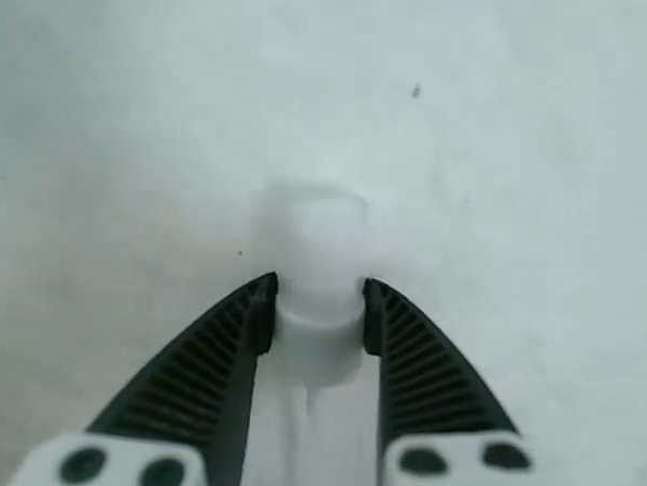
- Pick the farther one: the table at (537, 112) or the point at (106, 460).
= table at (537, 112)
- Can you tell me whether the point at (358, 119) or the point at (124, 357) is closer to the camera?
= point at (358, 119)
- Tell me if the point at (165, 323) is nearer to the camera than 80 mm. (yes/no)
= no
- From the camera's point of view, is the point at (543, 270) or the point at (352, 439) farther away?
= point at (352, 439)
- Estimate how far from the lens the point at (44, 245) is. Answer in millimetres. Just the number.
= 130
- how far between the table at (537, 112) and the point at (352, 439)
Answer in millimetres. Just the number.
= 108
